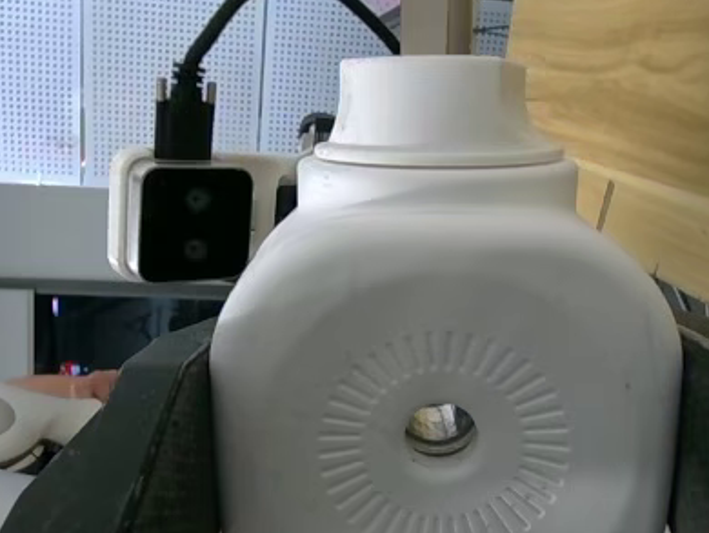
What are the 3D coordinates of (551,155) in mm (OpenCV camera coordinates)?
(24, -13, 86)

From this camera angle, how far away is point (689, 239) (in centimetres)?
39.6

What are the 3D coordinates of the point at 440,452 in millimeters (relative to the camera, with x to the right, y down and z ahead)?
(11, 23, 88)

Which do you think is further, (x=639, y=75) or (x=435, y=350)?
(x=639, y=75)

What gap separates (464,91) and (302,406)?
0.135 feet

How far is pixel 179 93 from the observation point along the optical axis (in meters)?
0.23

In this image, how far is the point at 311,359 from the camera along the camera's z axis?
0.08m

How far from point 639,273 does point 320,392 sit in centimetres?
3.9

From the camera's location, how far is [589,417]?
0.08 metres

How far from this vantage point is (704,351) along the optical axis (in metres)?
0.08

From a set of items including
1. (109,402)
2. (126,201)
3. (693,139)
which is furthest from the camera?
(693,139)

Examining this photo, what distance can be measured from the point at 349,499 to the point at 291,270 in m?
0.03

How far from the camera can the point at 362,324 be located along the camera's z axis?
0.08m

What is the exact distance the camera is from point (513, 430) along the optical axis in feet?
0.27

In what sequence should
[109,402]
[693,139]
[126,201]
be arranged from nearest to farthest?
[109,402] → [126,201] → [693,139]

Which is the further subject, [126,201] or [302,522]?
[126,201]

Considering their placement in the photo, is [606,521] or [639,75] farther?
[639,75]

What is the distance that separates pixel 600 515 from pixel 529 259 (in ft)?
0.11

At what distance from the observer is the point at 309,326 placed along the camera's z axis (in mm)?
80

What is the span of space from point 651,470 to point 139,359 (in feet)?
0.20

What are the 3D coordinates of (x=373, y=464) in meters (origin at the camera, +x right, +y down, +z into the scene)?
(0.002, 0.024, 0.085)

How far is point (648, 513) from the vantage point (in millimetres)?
83
